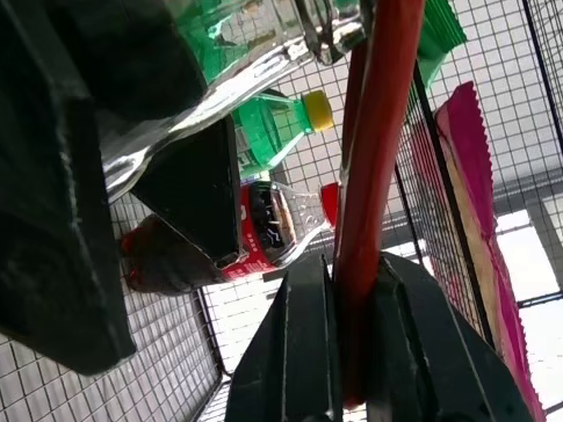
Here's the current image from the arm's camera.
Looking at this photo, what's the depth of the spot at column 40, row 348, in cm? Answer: About 6.4 centimetres from the camera.
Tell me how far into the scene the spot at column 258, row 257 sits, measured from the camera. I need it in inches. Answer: 11.3 inches or so.
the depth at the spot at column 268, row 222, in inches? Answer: Maybe 11.3 inches.
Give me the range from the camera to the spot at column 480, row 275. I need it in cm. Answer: Estimated at 19.1 centimetres.
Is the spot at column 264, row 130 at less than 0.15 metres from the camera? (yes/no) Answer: no
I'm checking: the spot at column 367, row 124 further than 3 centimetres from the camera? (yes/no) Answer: yes
